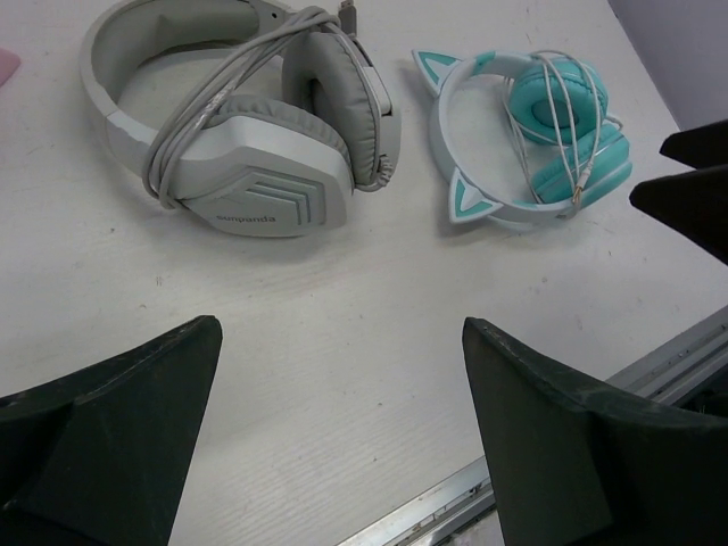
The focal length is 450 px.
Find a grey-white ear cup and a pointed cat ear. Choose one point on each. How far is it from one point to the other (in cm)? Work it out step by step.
Grey-white ear cup: pixel (264, 108), depth ≈ 25.3 cm
Pointed cat ear: pixel (436, 65), depth ≈ 41.0 cm
Offset across the image ≈ 16.1 cm
Depth offset = 41.0 − 25.3 = 15.7 cm
Straight-line distance = √(offset across the image² + depth offset²) = √(16.1² + 15.7²) = 22.5 cm
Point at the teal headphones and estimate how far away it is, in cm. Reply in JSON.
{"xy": [554, 93], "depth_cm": 40.0}
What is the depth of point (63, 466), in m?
0.073
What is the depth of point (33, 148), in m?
0.290
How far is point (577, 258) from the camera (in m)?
0.441
